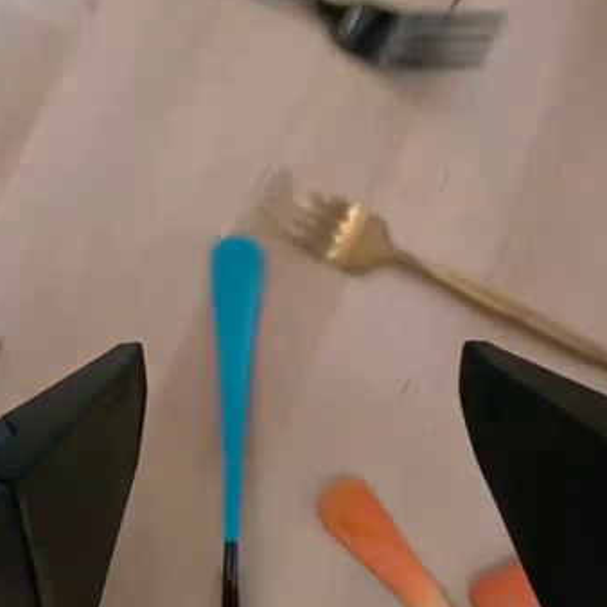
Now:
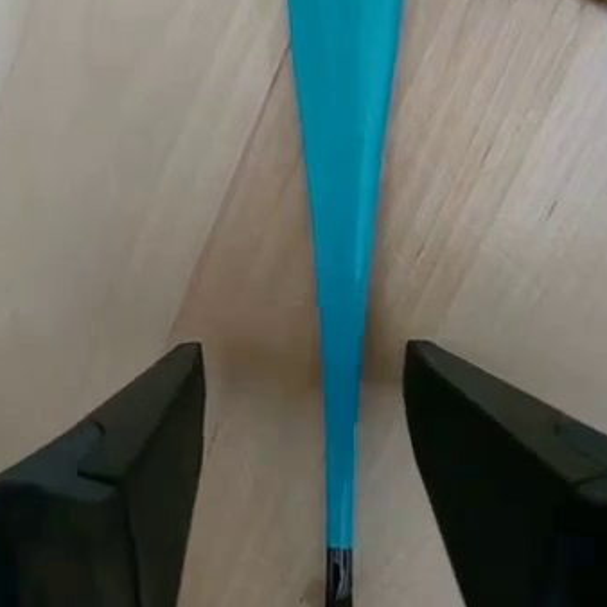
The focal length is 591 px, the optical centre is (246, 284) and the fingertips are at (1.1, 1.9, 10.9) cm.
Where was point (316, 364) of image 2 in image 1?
[223, 434]
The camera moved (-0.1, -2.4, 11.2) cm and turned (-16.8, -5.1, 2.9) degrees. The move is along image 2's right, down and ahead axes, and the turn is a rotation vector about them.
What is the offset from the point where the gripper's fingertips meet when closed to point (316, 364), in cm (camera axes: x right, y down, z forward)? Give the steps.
Same point in image 1: (223, 434)
Lens distortion: small
With the camera's turn undone = (223, 434) rotated by (16.8, 5.1, -2.9) degrees = (279, 257)
Parallax in y = 257 - 364 = -107 px
Pixels from centre = 257 - 284 = -27 px
Depth = (focal length × move down - pixels from centre × move ahead) / parallax = (591 × (-2.4) - (-27) × 11.2) / (-107) = (-1418.4 - (-302.4)) / (-107) = -1116 / (-107) = 10.4 cm
Right of the camera = (x - centre x) × depth / focal length = (316 - 246) × 10.4 / 591 = 1.2 cm
Down from the camera = (y - centre y) × depth / focal length = (364 - 284) × 10.4 / 591 = 1.4 cm
From the fingertips = (right, down, depth) - fingertips = (1.2, 1.4, 10.4) - (1.1, 1.9, 10.9) = (0.1, -0.5, -0.5) cm
Between the fingers? yes
